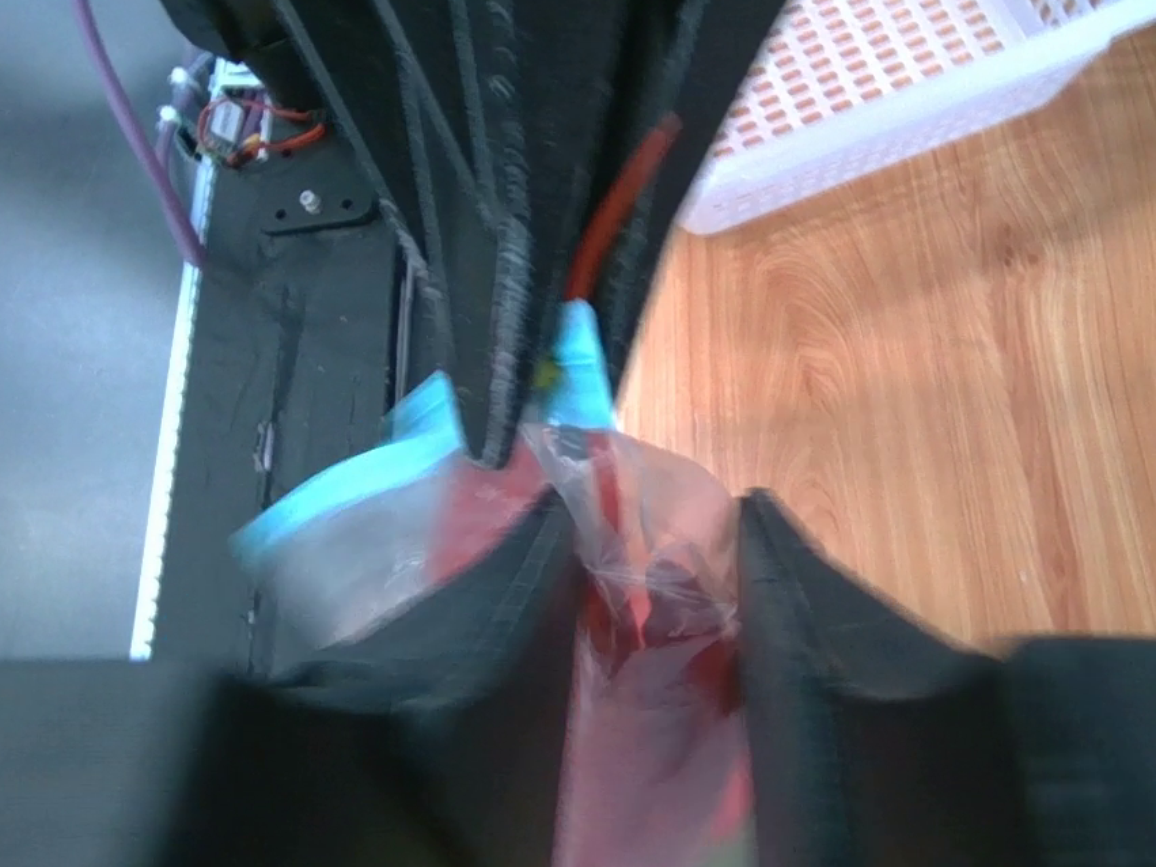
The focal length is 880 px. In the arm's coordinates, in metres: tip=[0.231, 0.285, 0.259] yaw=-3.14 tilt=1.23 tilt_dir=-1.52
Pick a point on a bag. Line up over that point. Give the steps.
Bag: at (645, 585)
Spot straight below the gripper: (652, 509)
Error right in the picture ≈ 0.002 m
Error up in the picture ≈ -0.016 m
Picture right, in the arm's axes = (cos(yaw), sin(yaw)) = (cos(-3.14), sin(-3.14)) = (-1.000, -0.002)
Picture up, in the arm's axes = (-sin(yaw), cos(yaw)) = (0.002, -1.000)
Move = error right × picture right + error up × picture up = 0.002 × (-1.000, -0.002) + (-0.016) × (0.002, -1.000) = (-0.002, 0.016) m
Target = tip + move = (0.231, 0.285) + (-0.002, 0.016) = (0.229, 0.301) m
Length of the move = √((-0.002)² + 0.016²) = 0.016 m
Lined up before moving (within 0.02 m)? 0.016 < 0.02, so yes
